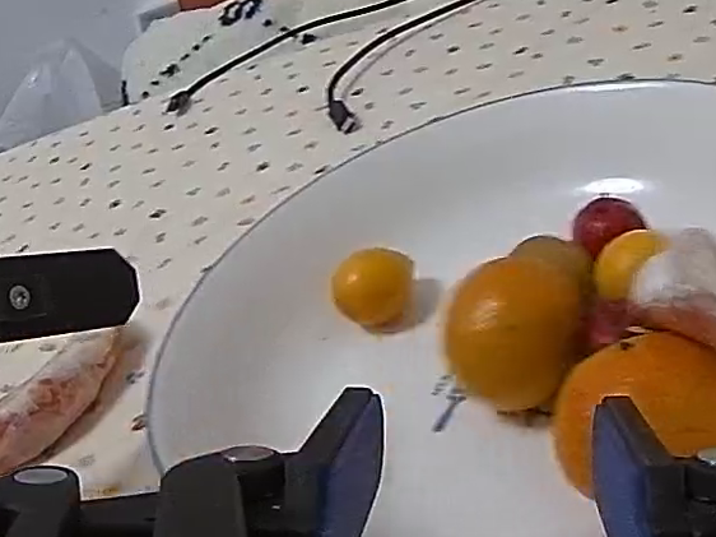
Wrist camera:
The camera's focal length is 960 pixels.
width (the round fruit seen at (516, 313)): 0.034 metres.
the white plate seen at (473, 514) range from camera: 0.226 metres.
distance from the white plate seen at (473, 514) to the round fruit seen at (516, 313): 0.051 metres.
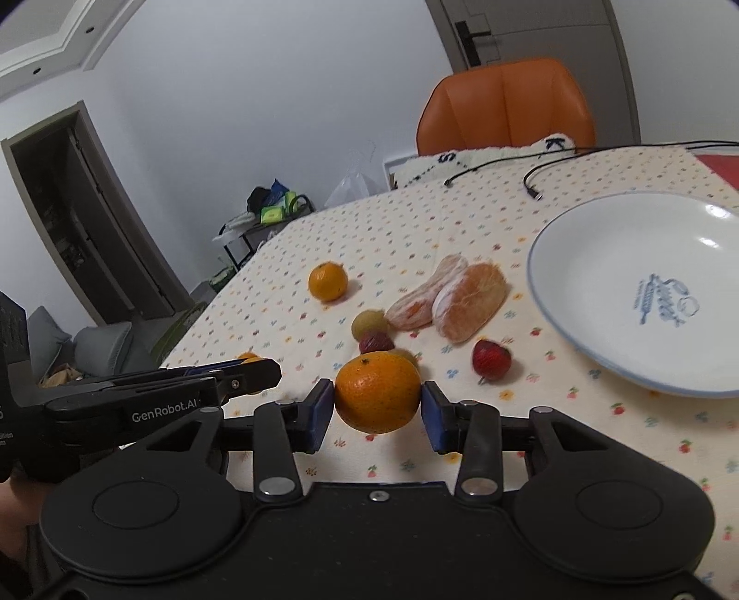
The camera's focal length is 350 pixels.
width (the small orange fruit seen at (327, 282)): 0.039 metres.
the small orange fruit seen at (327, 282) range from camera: 0.324 metres.
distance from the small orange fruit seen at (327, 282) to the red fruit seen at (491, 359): 0.186 metres.
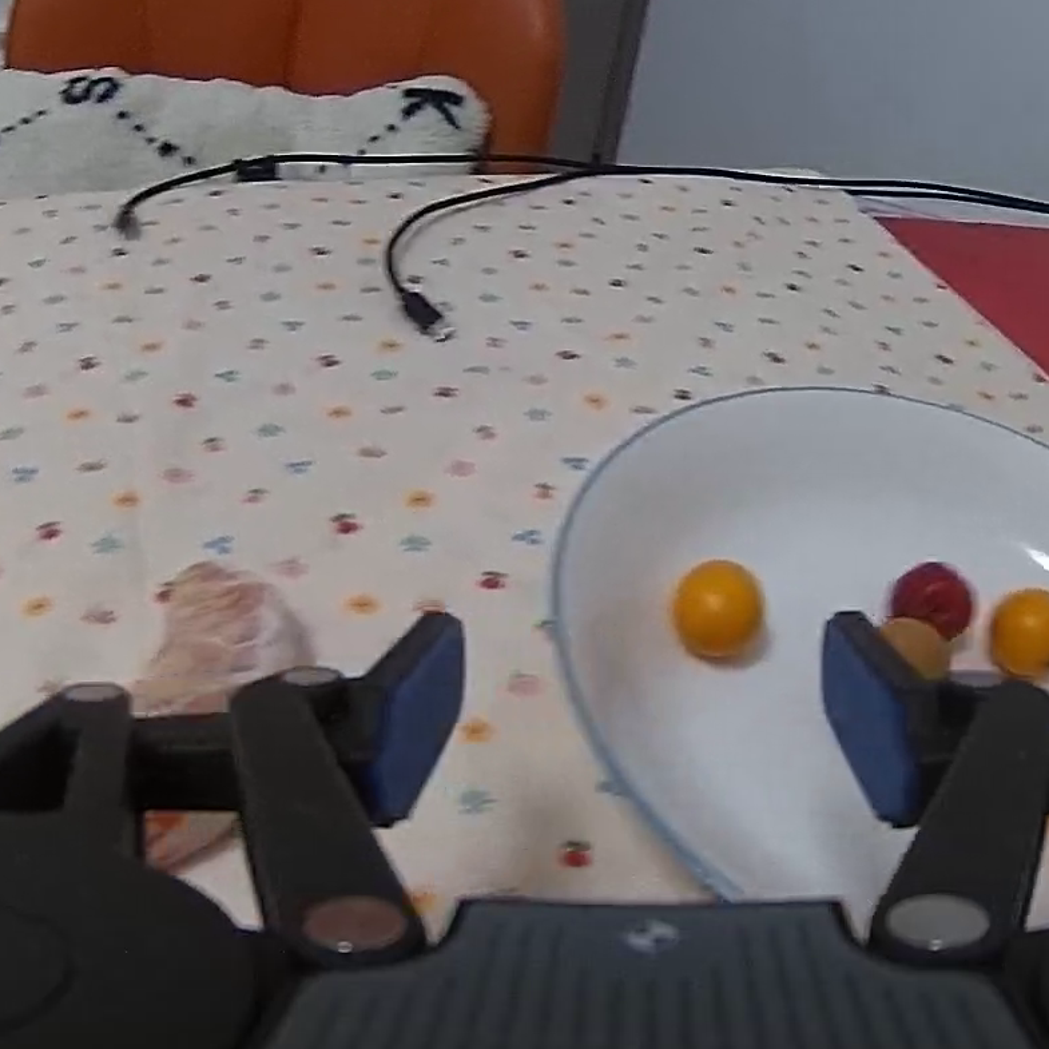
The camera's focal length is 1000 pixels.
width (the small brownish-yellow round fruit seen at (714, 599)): 0.023 metres.
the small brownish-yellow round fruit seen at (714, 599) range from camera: 0.244 metres.
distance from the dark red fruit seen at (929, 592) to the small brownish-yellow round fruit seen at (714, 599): 0.060 metres.
